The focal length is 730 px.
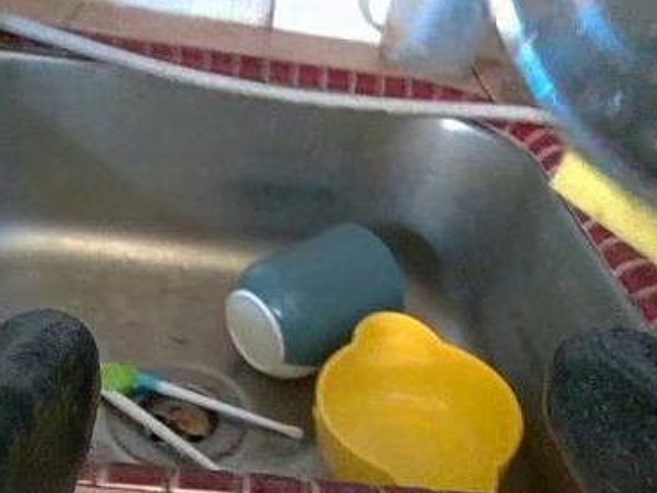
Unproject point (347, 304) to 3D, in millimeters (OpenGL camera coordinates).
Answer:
(11, -36, -441)

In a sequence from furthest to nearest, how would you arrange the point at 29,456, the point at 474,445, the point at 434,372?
1. the point at 434,372
2. the point at 474,445
3. the point at 29,456

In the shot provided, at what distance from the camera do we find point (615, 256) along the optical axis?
0.37m

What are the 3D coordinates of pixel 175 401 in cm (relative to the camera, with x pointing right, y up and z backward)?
(-9.6, -9.7, -43.6)

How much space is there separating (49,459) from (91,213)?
1.471 ft

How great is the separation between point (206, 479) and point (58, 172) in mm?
344

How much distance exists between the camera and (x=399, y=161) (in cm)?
50.2

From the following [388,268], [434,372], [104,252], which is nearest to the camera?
[434,372]

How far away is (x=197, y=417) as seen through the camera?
1.408 ft

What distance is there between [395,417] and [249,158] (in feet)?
0.68

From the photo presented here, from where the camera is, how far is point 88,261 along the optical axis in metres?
0.50

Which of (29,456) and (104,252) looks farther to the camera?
(104,252)

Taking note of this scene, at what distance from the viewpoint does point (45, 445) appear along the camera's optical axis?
76 mm

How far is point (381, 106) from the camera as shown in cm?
46.7

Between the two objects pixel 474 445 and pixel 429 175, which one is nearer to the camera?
pixel 474 445

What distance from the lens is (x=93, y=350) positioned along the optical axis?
9.6 cm

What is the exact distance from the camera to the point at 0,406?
69 mm

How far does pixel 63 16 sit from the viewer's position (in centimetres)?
47.9

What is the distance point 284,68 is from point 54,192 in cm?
17.9

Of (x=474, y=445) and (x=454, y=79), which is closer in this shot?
(x=474, y=445)

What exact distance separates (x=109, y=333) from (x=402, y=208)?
0.22m

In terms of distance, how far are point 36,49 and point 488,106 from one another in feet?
0.95

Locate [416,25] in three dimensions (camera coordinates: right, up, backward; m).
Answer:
(0.057, 0.145, -0.493)
